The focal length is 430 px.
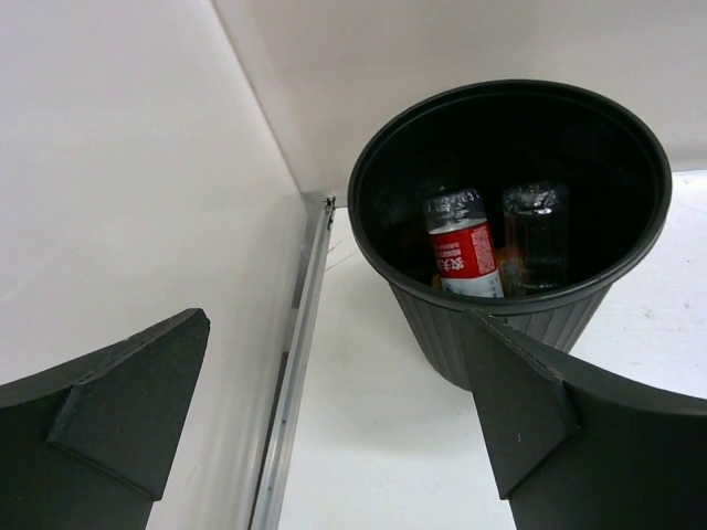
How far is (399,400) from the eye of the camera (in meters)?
0.53

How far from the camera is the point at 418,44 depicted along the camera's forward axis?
52.7 centimetres

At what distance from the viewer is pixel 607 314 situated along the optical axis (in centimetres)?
52.5

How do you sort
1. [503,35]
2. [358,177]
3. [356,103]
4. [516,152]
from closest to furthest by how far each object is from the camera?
[358,177] → [516,152] → [503,35] → [356,103]

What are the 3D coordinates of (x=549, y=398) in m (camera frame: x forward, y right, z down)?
(0.086, 0.039, 0.025)

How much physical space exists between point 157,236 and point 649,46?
58.1 cm

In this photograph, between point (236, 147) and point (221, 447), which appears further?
point (236, 147)

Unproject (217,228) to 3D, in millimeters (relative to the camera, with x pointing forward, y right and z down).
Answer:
(499, -161, -50)

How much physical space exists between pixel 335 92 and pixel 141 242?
0.35 m

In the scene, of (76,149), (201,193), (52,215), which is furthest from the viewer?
(201,193)

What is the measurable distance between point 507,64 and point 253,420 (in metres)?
0.56

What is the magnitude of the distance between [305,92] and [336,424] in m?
0.45

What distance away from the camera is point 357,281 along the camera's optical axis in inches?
25.53

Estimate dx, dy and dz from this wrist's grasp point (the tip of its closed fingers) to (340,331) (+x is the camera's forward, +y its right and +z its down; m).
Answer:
(0.457, -0.016, 0.069)

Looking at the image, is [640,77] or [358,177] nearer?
[358,177]

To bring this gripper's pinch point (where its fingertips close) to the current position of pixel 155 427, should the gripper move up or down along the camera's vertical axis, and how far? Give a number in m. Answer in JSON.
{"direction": "down", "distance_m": 0.023}

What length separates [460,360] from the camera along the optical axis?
16.35 inches

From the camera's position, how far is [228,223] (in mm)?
525

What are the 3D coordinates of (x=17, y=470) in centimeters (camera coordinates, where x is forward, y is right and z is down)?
(6.3, -5.0, 3.0)

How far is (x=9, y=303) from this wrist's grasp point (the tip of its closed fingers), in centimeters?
23.7

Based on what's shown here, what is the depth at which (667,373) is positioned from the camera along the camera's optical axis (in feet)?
1.55

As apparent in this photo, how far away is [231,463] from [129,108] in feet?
1.31

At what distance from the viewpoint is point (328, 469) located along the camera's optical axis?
0.51 meters

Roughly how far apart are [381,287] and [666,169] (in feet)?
1.28

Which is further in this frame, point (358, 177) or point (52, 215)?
point (358, 177)

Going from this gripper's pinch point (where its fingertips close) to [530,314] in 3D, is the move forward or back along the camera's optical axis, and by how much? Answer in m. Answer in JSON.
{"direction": "forward", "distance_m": 0.131}

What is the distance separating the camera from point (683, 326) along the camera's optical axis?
0.49 m
